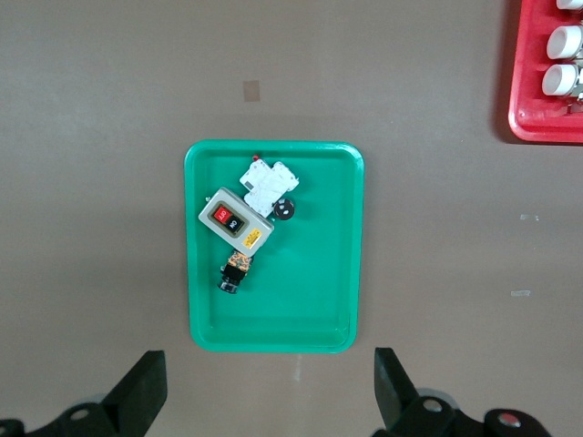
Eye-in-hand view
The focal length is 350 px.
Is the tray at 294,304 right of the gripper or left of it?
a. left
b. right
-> b
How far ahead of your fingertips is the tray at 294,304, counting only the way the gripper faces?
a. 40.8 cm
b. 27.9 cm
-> a
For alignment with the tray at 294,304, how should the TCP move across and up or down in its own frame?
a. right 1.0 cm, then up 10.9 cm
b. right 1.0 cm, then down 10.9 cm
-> b
